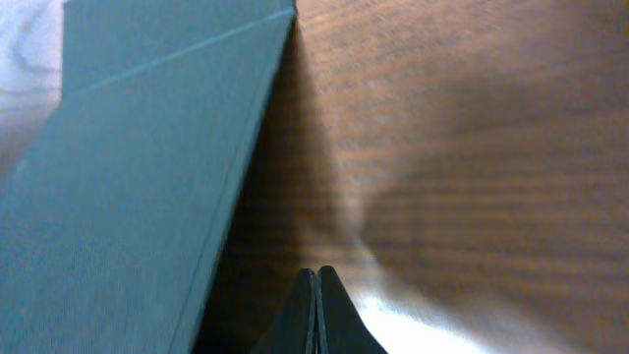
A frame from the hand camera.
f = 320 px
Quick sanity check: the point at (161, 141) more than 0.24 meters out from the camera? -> no
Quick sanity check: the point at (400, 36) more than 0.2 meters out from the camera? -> no
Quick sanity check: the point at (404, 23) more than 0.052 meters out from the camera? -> yes
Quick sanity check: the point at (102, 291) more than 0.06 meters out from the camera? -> yes
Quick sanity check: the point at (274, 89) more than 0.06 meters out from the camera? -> yes
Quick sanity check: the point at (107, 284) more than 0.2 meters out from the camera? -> no
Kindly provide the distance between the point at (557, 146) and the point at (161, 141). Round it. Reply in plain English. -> Around 0.15 meters, point to point.
